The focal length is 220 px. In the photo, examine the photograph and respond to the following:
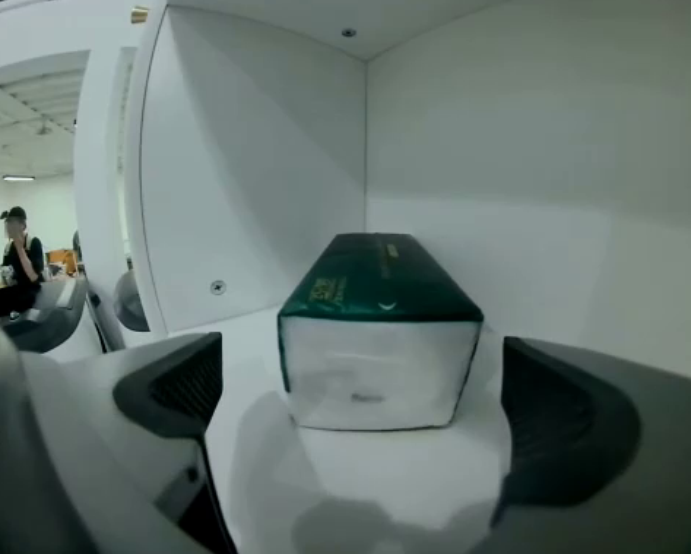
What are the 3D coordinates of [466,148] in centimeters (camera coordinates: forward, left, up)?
(15.3, -10.5, 10.8)

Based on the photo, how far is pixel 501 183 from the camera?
0.461 feet

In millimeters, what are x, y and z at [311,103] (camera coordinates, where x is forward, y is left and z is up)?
(185, 38, 179)

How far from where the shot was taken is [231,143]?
0.522 ft

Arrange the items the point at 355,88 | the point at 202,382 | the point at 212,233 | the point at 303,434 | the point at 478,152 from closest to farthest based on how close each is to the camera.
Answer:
the point at 202,382
the point at 303,434
the point at 478,152
the point at 212,233
the point at 355,88

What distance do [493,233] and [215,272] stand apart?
0.244 m

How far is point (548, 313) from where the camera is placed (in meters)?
0.140

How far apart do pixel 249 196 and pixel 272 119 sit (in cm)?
7.8

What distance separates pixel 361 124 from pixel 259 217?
0.167 meters

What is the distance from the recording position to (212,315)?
0.195 m

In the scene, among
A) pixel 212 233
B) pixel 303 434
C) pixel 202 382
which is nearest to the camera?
pixel 202 382

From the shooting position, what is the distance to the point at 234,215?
0.596 feet

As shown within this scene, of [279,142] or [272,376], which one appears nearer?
[272,376]

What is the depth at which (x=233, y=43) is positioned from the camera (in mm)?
120

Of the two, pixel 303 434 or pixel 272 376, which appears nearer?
pixel 303 434

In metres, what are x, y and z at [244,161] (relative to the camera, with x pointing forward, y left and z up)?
(0.171, 0.092, 0.100)

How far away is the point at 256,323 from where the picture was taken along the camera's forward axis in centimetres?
20.4

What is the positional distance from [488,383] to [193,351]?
0.175 meters

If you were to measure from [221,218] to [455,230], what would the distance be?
21.2cm

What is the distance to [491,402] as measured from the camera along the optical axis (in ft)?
0.391

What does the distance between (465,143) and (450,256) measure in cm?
10.6

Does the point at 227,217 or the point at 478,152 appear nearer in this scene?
the point at 478,152

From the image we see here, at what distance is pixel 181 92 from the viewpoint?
11.9 cm
